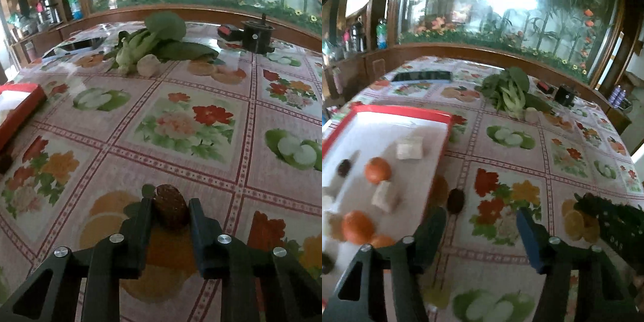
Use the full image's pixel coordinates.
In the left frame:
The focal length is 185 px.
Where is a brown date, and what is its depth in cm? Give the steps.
Location: (171, 210)
Edges: (164, 183), (177, 231)
Span in pixels = √((177 − 164)² + (231 − 183)²) = 50 px
Physical span ≈ 3.2 cm
Distance = focal length × physical span ÷ span in pixels = 185 × 3.2 ÷ 50 = 11.8 cm
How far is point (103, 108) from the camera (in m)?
0.201
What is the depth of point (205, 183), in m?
0.139
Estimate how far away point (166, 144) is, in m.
0.164
